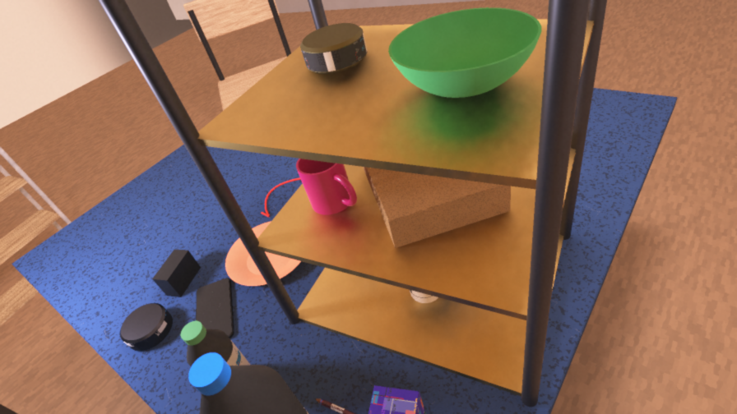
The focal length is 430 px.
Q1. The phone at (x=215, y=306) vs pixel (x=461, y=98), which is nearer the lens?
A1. pixel (x=461, y=98)

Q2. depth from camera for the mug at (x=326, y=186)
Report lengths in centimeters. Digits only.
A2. 60.5

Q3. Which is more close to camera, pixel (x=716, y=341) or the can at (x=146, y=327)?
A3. can at (x=146, y=327)

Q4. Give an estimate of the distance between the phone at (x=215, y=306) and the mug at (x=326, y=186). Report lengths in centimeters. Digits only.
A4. 37.5

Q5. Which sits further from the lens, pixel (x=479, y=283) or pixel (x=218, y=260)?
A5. pixel (x=218, y=260)

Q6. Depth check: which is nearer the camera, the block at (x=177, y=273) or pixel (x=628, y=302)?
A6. block at (x=177, y=273)

